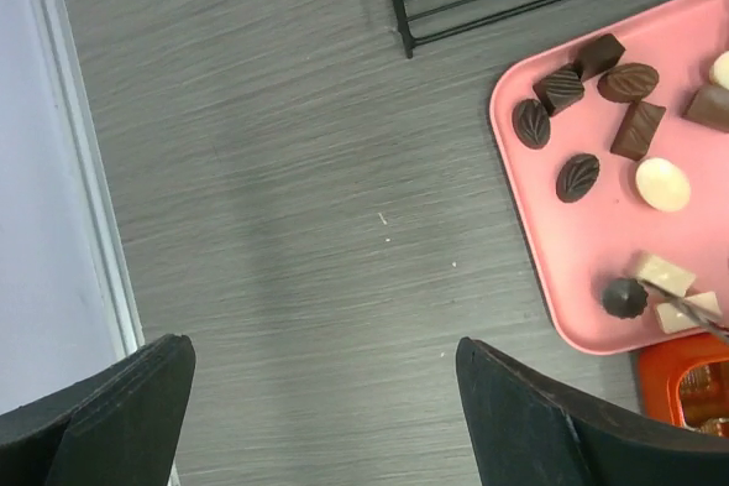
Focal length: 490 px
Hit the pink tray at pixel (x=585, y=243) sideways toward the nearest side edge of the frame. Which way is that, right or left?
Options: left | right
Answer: right
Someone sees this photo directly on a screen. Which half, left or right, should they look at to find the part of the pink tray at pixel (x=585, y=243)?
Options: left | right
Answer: right
